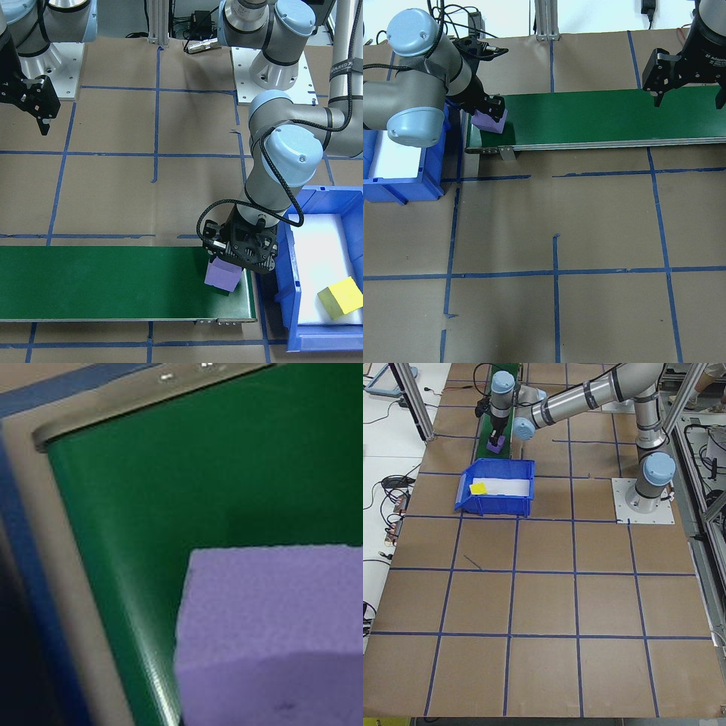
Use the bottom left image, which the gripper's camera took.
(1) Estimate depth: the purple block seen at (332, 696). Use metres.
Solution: 0.132 metres
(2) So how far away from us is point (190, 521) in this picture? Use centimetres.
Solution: 21.8 centimetres
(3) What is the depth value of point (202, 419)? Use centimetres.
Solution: 21.8 centimetres
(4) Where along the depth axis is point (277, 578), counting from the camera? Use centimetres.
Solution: 16.0 centimetres
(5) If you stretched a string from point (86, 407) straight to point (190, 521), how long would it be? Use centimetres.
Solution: 9.9 centimetres
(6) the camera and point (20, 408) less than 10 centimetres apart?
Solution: No
